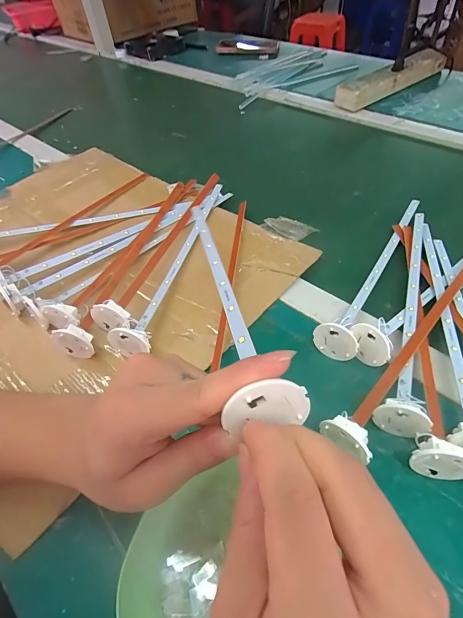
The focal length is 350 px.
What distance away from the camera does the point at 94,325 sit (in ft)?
1.163

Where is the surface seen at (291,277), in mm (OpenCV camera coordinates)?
(64, -34, 374)

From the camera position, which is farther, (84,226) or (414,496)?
(84,226)

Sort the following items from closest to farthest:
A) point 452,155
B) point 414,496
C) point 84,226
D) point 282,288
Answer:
point 414,496 < point 282,288 < point 84,226 < point 452,155

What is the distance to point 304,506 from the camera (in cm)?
11.1

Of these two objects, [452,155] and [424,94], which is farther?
[424,94]

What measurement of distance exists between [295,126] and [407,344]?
0.559 meters

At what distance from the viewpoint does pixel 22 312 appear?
1.246 ft

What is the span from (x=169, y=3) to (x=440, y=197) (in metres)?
1.187

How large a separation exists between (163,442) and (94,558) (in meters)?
0.130

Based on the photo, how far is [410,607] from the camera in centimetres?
9.6

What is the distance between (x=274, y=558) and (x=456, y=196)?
0.517 metres

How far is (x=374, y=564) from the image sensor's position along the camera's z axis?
0.105m

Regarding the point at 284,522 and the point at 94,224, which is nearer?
the point at 284,522

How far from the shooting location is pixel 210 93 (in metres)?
0.777

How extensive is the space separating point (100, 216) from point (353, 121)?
1.625 ft

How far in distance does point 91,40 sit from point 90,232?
1.019 meters

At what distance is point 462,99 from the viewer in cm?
67.4

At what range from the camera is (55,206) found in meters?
0.514

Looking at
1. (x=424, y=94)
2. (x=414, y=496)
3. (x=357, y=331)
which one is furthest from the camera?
(x=424, y=94)

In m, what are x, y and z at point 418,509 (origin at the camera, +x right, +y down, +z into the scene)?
(0.126, 0.135, 0.235)

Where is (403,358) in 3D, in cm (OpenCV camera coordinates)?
(14.3, 4.1, 29.0)

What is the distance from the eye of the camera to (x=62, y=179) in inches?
21.99
